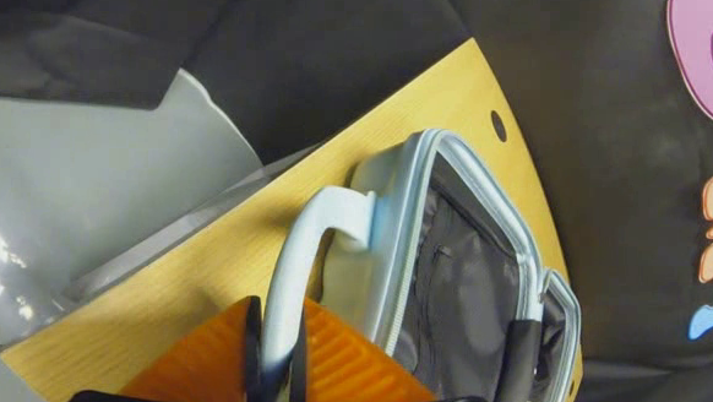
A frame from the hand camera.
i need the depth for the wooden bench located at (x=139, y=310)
5.5 in
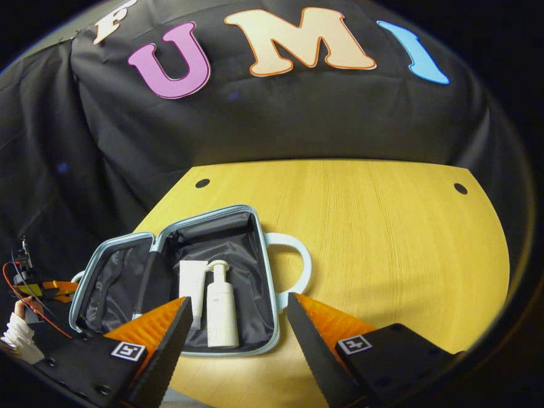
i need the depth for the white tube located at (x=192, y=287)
11.8 in
